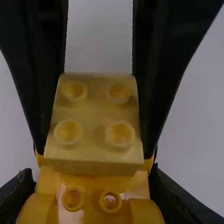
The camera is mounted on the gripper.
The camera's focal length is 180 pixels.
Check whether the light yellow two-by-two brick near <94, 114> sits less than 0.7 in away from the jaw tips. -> Nope
